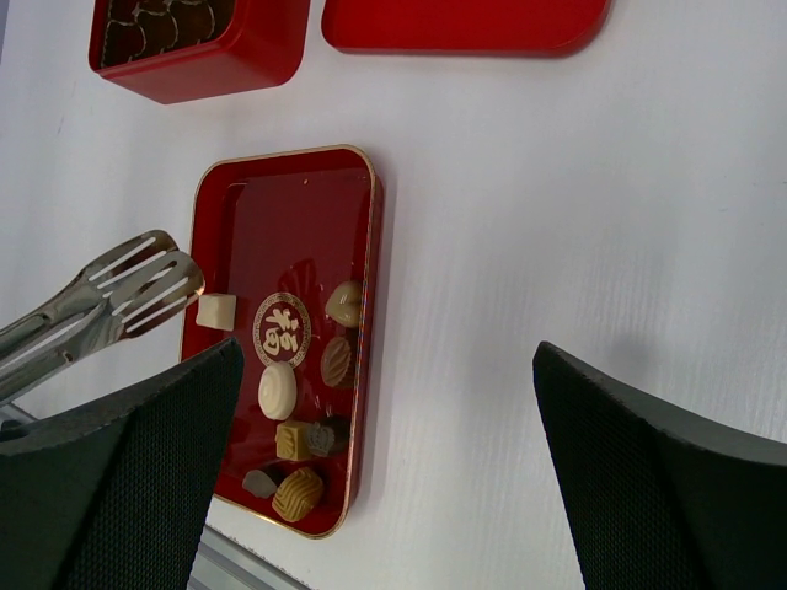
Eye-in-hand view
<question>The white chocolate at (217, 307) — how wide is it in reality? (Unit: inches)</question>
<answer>1.0 in</answer>
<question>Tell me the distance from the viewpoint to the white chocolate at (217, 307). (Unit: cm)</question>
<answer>34.7 cm</answer>
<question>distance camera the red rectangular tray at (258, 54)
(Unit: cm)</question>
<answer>31.9 cm</answer>
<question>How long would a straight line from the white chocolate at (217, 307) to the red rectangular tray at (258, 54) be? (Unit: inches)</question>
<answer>6.9 in</answer>
